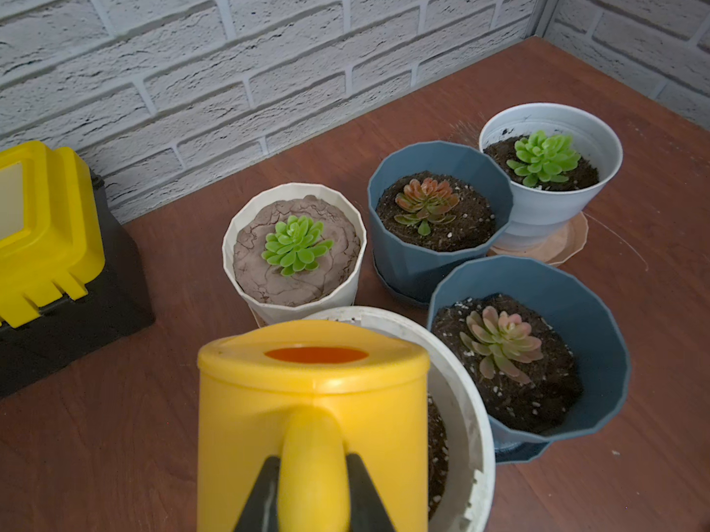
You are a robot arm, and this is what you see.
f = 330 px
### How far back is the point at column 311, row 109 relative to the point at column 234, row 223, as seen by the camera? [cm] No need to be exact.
25

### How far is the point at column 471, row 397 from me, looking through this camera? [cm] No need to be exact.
23

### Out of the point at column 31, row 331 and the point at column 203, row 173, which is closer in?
point at column 31, row 331

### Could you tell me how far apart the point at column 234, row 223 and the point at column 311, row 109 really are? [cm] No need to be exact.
33

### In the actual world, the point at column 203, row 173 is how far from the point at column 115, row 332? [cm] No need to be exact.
28

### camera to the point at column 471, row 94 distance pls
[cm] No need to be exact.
61

